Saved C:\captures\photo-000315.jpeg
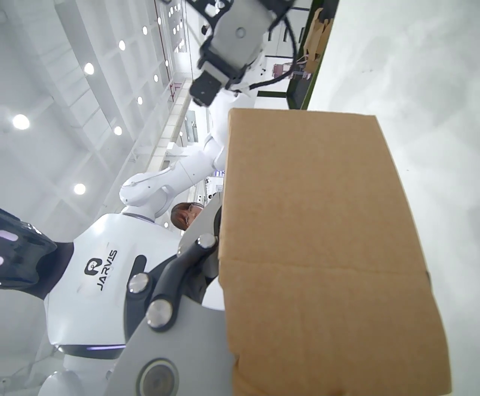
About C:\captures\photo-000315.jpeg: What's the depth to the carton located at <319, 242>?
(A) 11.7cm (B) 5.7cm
B
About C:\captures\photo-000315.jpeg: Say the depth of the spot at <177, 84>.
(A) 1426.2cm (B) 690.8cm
B
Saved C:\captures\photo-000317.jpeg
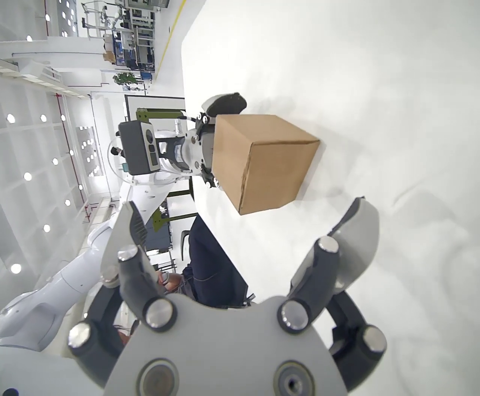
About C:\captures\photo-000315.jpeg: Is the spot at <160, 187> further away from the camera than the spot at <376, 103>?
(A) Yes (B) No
A
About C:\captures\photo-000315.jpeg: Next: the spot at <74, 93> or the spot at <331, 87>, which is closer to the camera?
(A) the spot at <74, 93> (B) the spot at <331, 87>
B
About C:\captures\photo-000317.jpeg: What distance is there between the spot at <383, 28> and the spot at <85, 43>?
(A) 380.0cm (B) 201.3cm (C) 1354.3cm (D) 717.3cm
D
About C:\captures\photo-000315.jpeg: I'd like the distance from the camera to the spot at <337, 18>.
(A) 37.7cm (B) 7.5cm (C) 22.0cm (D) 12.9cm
A
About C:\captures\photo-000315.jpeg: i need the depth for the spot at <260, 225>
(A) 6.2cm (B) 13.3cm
A
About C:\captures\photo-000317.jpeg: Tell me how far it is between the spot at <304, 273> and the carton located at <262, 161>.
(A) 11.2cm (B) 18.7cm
A
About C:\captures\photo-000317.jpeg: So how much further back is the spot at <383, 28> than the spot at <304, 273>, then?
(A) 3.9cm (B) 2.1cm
A
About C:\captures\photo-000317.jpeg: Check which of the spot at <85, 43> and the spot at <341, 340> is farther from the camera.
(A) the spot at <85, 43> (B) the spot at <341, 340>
A
